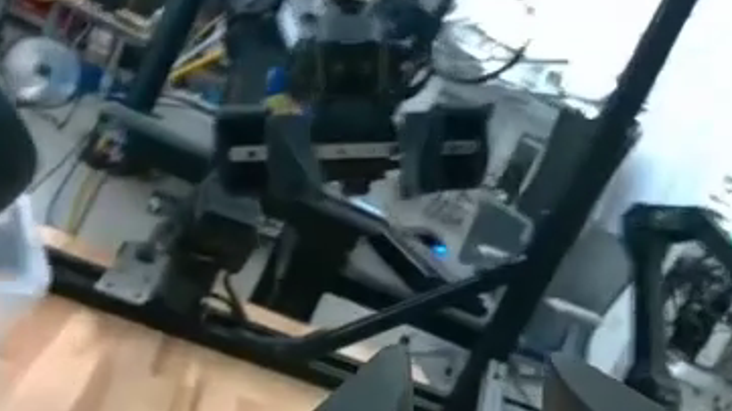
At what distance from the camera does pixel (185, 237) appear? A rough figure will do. 69cm.
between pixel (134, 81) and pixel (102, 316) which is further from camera Pixel (134, 81).
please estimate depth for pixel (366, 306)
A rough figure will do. 100cm.
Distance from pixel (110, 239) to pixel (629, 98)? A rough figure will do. 61cm.
